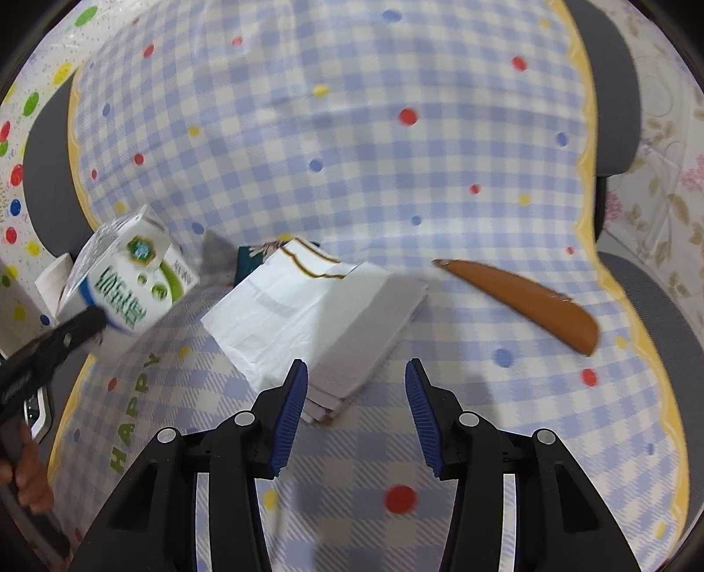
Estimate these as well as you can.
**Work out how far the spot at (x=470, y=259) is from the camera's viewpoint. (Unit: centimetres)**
The depth is 22.6 cm.

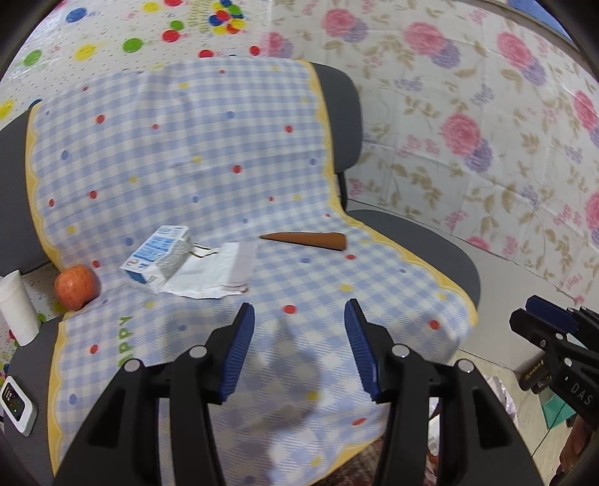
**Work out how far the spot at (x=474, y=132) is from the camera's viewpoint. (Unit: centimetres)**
The depth is 38.0 cm.

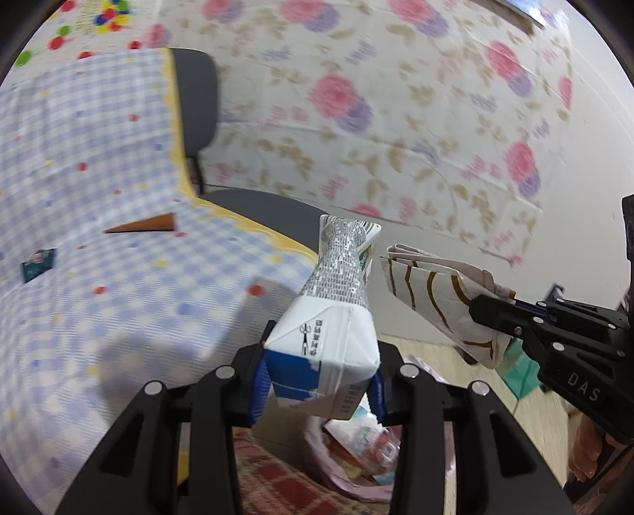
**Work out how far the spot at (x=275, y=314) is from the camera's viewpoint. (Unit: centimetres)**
The depth is 22.3 cm.

